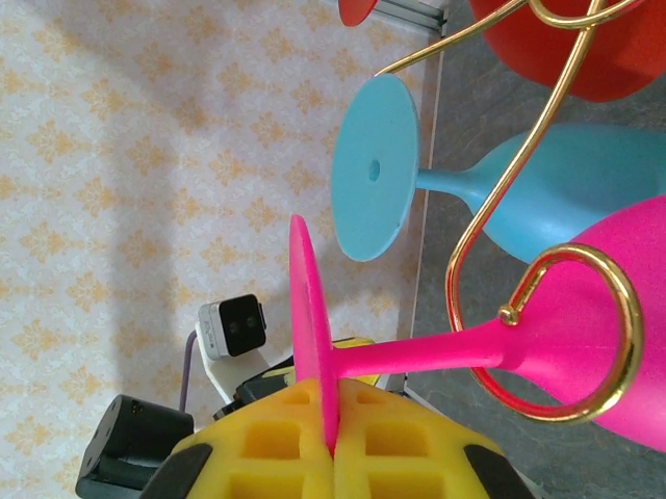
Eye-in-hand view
is the surface at x=380, y=411 more distant from the lens than the surface at x=487, y=252
Answer: no
Give the depth of the surface at x=108, y=107 relative to the camera. Answer in millimetres. Number only.
Answer: 595
Measure how much further back the surface at x=22, y=333 is relative to the surface at x=650, y=259. Answer in millimetres. Number only.
Answer: 481
So how far away from us is the surface at x=431, y=425 in this picture? Answer in millimetres. Number only.
Answer: 70
How far is the surface at x=201, y=292 from me, looking through this camera? Answer in millimetres. Number only.
Answer: 664
